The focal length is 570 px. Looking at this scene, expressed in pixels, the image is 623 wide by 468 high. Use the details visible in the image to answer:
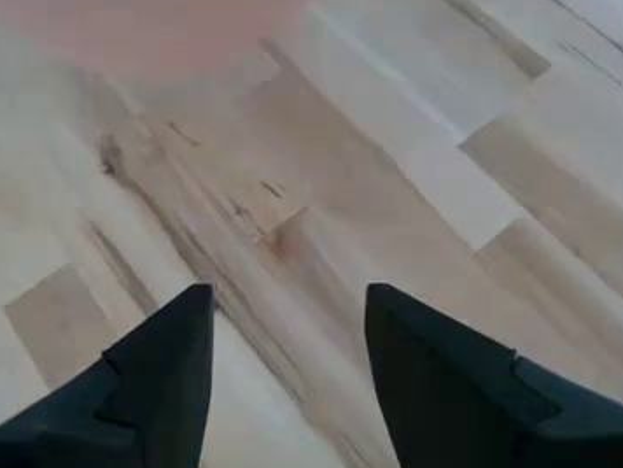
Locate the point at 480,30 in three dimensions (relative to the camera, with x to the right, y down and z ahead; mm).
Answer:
(108, -132, 379)

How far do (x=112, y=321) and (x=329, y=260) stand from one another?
12.1 cm

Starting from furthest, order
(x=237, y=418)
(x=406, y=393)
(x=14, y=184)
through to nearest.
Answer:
(x=14, y=184) > (x=237, y=418) > (x=406, y=393)

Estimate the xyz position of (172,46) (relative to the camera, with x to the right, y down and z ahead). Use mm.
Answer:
(-91, -123, 360)

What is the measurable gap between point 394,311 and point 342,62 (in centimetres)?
29.5

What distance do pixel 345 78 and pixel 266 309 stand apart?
0.156m

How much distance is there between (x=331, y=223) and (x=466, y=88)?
0.411 feet

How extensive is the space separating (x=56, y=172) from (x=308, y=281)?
162 millimetres

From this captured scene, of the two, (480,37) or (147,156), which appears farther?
(480,37)

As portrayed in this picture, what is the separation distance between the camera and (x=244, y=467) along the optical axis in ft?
0.894

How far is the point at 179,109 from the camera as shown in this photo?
0.343 meters

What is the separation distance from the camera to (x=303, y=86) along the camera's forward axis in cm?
35.4

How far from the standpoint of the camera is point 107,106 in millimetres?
341

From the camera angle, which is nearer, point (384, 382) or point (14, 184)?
point (384, 382)

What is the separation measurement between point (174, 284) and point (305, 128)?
4.80 inches

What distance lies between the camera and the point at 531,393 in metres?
0.069

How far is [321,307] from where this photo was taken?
11.97 inches

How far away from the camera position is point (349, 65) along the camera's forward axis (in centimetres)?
36.3

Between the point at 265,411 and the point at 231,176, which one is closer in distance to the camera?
the point at 265,411

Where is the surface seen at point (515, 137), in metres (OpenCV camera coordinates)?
(0.119, -0.057, 0.351)

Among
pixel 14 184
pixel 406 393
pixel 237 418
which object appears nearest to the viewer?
pixel 406 393

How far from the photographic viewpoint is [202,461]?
27.2 centimetres

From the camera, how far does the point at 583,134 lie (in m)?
0.355
